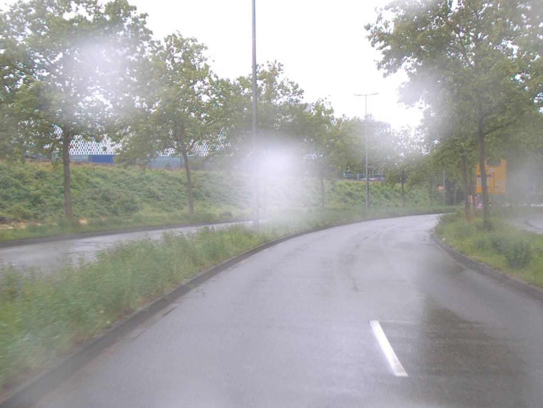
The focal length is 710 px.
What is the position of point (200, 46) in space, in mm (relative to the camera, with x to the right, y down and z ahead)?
(-4630, -9749, 46390)

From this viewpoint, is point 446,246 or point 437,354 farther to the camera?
point 446,246

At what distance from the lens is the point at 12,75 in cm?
3336

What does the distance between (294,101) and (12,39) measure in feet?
114

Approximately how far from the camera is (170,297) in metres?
10.6

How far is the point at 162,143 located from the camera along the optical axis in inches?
1779

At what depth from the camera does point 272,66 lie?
62.3 metres

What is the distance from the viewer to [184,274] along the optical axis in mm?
12870

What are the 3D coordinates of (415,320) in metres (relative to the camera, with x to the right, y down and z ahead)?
(1.90, 1.47, 9.33)

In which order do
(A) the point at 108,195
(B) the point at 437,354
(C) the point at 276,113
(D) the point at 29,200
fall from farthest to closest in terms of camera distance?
1. (A) the point at 108,195
2. (D) the point at 29,200
3. (C) the point at 276,113
4. (B) the point at 437,354

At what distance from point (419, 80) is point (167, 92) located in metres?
20.3

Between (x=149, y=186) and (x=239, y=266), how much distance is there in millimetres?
63805

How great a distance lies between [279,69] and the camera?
2433 inches

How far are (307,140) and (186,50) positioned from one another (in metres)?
20.3

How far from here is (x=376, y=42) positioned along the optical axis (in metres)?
28.1

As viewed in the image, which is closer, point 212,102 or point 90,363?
point 90,363

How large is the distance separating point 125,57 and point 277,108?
1072 inches

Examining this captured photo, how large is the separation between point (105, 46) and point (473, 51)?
14634 mm

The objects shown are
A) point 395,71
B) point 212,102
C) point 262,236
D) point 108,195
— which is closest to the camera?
point 262,236

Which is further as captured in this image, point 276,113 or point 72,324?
point 276,113

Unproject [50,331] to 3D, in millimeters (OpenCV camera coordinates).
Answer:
(-1870, 1029, 6119)

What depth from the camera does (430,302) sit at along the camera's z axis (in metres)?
11.4

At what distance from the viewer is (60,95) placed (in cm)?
2660
